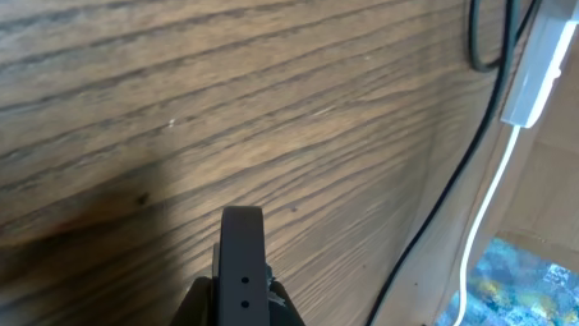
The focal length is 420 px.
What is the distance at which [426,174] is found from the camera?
0.289 m

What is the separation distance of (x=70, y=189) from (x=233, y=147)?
47mm

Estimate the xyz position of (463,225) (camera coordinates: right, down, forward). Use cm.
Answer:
(19.7, 7.1, 50.0)

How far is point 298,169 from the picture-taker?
151 millimetres

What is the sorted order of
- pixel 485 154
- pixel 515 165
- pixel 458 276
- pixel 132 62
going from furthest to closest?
1. pixel 515 165
2. pixel 458 276
3. pixel 485 154
4. pixel 132 62

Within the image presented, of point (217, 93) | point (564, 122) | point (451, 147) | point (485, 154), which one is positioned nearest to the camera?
point (217, 93)

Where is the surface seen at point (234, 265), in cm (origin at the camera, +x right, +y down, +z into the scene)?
(-1.1, 2.0, 8.1)

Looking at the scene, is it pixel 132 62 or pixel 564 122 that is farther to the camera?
pixel 564 122

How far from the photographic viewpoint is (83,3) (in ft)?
0.228

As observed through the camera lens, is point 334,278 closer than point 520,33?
Yes

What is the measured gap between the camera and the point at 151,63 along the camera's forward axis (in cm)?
8.5

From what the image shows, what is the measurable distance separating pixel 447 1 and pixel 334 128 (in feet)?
0.321

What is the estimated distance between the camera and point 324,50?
0.447 ft

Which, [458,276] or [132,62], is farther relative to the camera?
[458,276]

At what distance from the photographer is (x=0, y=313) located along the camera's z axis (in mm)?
78

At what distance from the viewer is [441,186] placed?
336 millimetres

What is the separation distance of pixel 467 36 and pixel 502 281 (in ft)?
2.723

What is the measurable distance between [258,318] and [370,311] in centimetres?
25.9

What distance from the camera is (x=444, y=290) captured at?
589mm

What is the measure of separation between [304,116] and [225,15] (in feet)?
0.173

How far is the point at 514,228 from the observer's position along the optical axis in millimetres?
857

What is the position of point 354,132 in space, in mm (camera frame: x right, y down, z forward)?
(27, -13, 177)

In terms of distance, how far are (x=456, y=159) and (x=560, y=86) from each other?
0.513 metres
